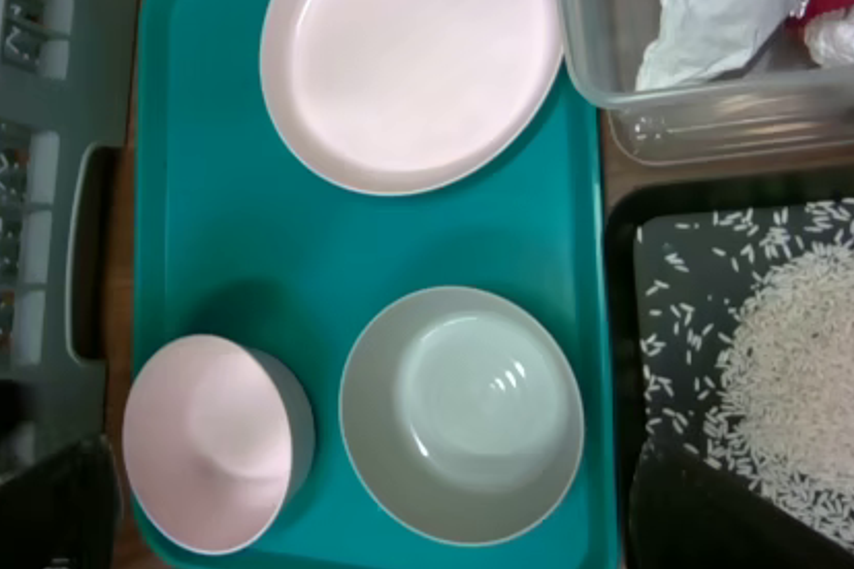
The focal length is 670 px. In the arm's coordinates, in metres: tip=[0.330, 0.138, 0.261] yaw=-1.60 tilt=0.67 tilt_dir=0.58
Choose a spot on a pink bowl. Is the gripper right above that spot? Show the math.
Pink bowl: at (219, 417)
Going straight down, the gripper lands at: (591, 349)
Offset right in the picture: about -0.224 m
Offset up in the picture: about -0.050 m
Picture right, in the arm's axes = (cos(yaw), sin(yaw)) = (cos(-1.60), sin(-1.60)) = (-0.029, -1.000)
Picture up, in the arm's axes = (-sin(yaw), cos(yaw)) = (1.000, -0.029)
Move = offset right * picture right + offset up * picture up = -0.224 * (-0.029, -1.000) + (-0.050) * (1.000, -0.029) = (-0.044, 0.225) m
Goal = tip + move = (0.330, 0.138) + (-0.044, 0.225) = (0.286, 0.363) m
Distance to move = sqrt((-0.044)^2 + 0.225^2) = 0.229 m
Lined up (within 0.02 m)? 0.229 >= 0.02, so no
